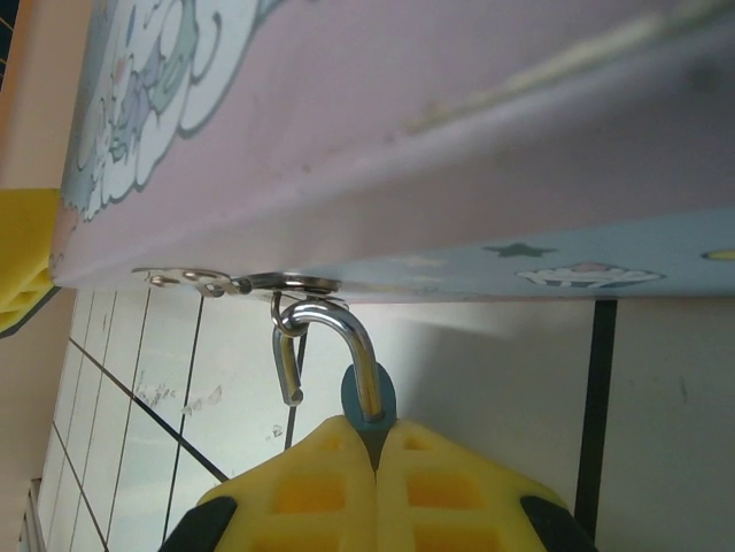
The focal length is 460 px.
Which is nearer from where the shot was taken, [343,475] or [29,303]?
[343,475]

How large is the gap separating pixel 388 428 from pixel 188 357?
0.179 meters

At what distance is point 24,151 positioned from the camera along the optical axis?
561 millimetres

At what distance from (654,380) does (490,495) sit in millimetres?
36

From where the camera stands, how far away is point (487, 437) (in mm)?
98

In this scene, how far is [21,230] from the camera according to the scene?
156 millimetres

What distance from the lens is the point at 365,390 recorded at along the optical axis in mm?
91

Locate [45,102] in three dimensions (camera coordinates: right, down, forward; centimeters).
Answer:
(-41.1, -22.7, 57.4)

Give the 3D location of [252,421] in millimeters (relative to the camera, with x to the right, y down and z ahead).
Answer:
(-45, 55, 177)

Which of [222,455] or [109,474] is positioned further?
[109,474]

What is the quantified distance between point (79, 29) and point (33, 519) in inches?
24.26

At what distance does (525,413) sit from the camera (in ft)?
0.304

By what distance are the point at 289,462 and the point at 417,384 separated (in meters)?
0.049

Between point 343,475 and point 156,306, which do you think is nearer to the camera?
point 343,475

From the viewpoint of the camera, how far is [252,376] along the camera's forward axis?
0.597ft

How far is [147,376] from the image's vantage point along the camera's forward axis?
0.938ft

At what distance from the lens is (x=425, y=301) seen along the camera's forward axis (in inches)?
4.45

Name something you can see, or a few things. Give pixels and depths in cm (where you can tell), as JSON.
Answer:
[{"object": "silver shackle", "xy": [349, 334], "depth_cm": 9.1}, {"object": "pastel tin box", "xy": [402, 139]}, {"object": "padlock", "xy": [373, 403], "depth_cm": 9.2}]
